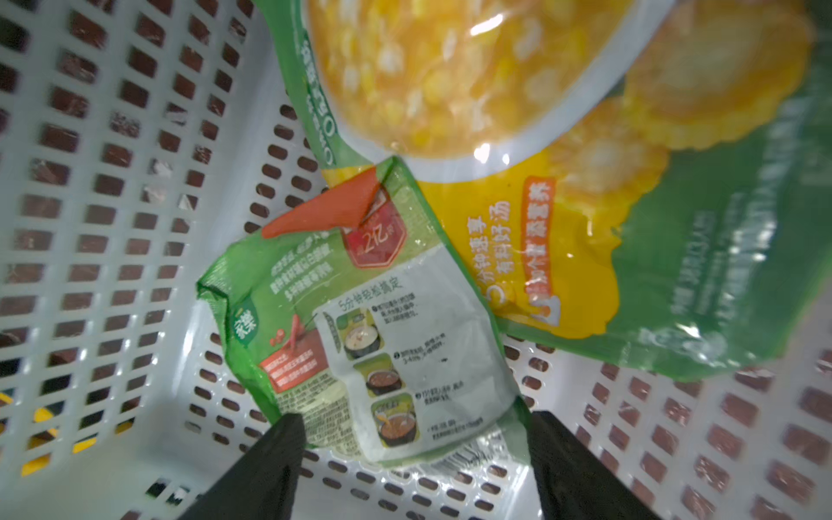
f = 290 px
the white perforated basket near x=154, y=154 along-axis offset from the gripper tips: 5.4 cm
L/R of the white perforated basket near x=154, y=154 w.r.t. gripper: Left
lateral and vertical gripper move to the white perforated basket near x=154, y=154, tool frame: Left: 10.0 cm, up: 7.1 cm
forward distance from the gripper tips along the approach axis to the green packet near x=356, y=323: 2.2 cm
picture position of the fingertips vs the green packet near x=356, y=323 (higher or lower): Lower
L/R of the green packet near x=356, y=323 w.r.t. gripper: Left
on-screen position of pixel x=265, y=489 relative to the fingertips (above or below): Below
